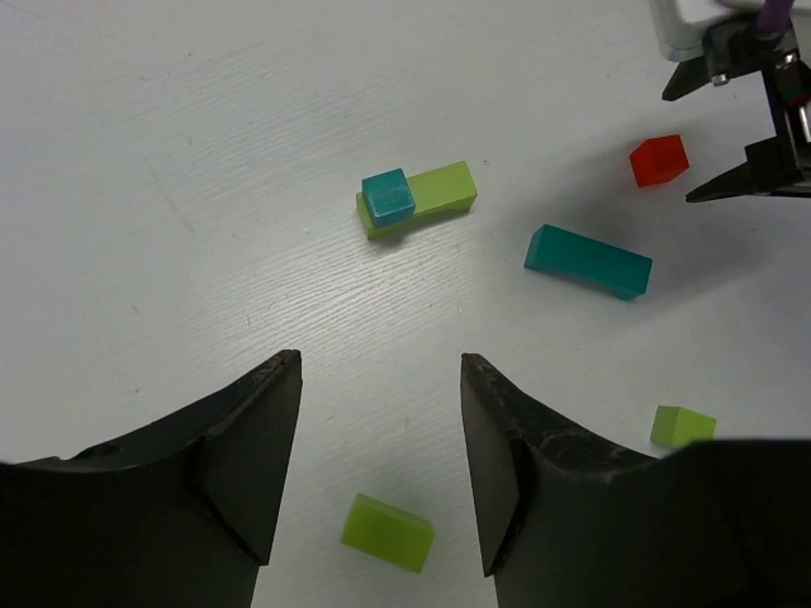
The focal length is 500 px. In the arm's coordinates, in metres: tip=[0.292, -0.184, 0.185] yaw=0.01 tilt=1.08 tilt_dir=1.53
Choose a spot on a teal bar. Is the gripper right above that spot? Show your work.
Teal bar: pixel (561, 252)
Spot straight below the gripper: (365, 387)
Offset right in the image: about 0.124 m
Offset up in the image: about 0.085 m
Image right, in the arm's axes = (cos(yaw), sin(yaw)) = (cos(0.01), sin(0.01)) = (1.000, 0.010)
Image up, in the arm's axes = (-sin(yaw), cos(yaw)) = (-0.010, 1.000)
Move = offset right * image right + offset up * image up = 0.124 * (1.000, 0.010) + 0.085 * (-0.010, 1.000) = (0.123, 0.086) m
New position = tip + move = (0.292, -0.184) + (0.123, 0.086) = (0.415, -0.098) m
Distance to move = sqrt(0.123^2 + 0.086^2) = 0.150 m
Lined up (within 0.02 m)? 0.150 >= 0.02, so no
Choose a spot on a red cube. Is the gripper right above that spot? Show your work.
Red cube: pixel (660, 161)
Spot straight below the gripper: (365, 387)
Offset right in the image: about 0.196 m
Offset up in the image: about 0.149 m
Image right, in the arm's axes = (cos(yaw), sin(yaw)) = (cos(0.01), sin(0.01)) = (1.000, 0.010)
Image up, in the arm's axes = (-sin(yaw), cos(yaw)) = (-0.010, 1.000)
Move = offset right * image right + offset up * image up = 0.196 * (1.000, 0.010) + 0.149 * (-0.010, 1.000) = (0.195, 0.151) m
New position = tip + move = (0.292, -0.184) + (0.195, 0.151) = (0.487, -0.033) m
Distance to move = sqrt(0.195^2 + 0.151^2) = 0.247 m
Lined up (within 0.02 m)? 0.247 >= 0.02, so no
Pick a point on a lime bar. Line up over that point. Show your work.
Lime bar: pixel (382, 531)
Spot straight below the gripper: (365, 387)
Offset right in the image: about 0.010 m
Offset up in the image: about -0.084 m
Image right, in the arm's axes = (cos(yaw), sin(yaw)) = (cos(0.01), sin(0.01)) = (1.000, 0.010)
Image up, in the arm's axes = (-sin(yaw), cos(yaw)) = (-0.010, 1.000)
Move = offset right * image right + offset up * image up = 0.010 * (1.000, 0.010) + (-0.084) * (-0.010, 1.000) = (0.011, -0.084) m
New position = tip + move = (0.292, -0.184) + (0.011, -0.084) = (0.303, -0.268) m
Distance to move = sqrt(0.011^2 + (-0.084)^2) = 0.085 m
Lined up before the move (within 0.02 m)? 0.085 >= 0.02, so no
